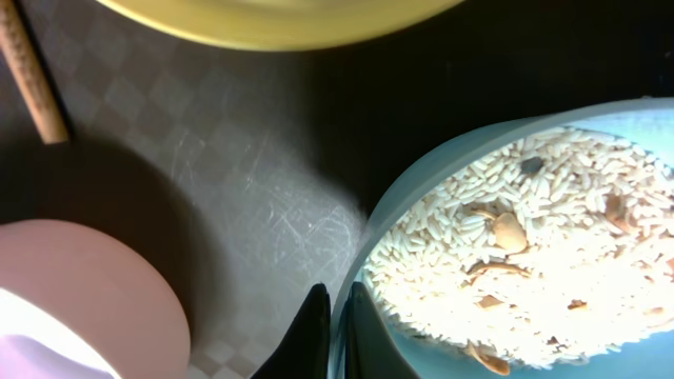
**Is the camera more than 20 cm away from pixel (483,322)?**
no

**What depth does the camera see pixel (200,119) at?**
around 11.5 cm

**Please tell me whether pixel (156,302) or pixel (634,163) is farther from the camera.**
pixel (156,302)

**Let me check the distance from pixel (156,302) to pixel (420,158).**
around 11.3 cm

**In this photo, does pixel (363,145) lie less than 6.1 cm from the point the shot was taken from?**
no

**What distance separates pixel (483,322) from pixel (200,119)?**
around 11.5 cm

